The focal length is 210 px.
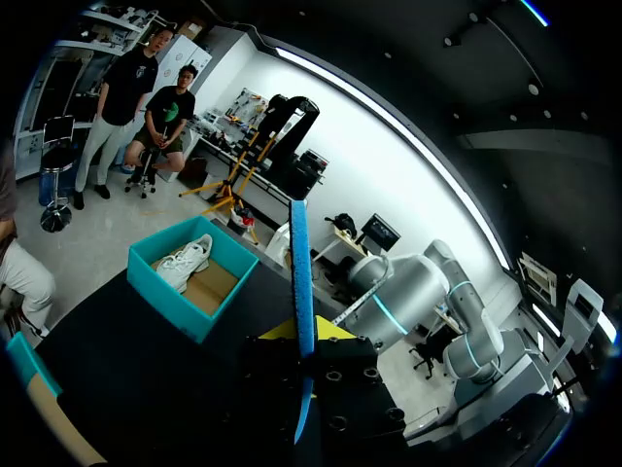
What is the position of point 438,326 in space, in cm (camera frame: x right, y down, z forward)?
(249.0, 169.2, 312.2)

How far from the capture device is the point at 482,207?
2.44m

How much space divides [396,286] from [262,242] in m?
2.63

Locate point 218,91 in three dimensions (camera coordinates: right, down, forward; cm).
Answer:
(-151.0, -242.3, 251.6)

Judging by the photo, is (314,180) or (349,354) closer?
(349,354)

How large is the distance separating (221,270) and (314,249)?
8.567 feet

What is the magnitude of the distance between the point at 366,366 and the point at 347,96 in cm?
337.6

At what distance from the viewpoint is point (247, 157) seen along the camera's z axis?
258.4 centimetres

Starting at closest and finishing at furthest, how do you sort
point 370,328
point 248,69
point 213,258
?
point 370,328 < point 213,258 < point 248,69

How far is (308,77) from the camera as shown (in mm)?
2500

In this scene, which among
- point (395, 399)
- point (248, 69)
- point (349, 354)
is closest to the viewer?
point (349, 354)

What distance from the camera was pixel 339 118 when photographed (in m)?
2.67

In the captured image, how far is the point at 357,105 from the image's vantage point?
8.510 feet

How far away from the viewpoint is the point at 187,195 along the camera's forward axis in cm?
244.1

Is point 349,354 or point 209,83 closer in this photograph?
point 349,354

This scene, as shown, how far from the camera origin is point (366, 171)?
9.469ft

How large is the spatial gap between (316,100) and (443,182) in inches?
95.88

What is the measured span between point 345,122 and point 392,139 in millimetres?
761

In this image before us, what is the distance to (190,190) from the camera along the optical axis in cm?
245.2

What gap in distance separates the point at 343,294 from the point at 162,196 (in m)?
2.91

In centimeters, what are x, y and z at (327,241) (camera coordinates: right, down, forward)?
(28.1, 5.4, 327.2)

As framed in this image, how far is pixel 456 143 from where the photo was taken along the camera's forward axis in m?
2.22
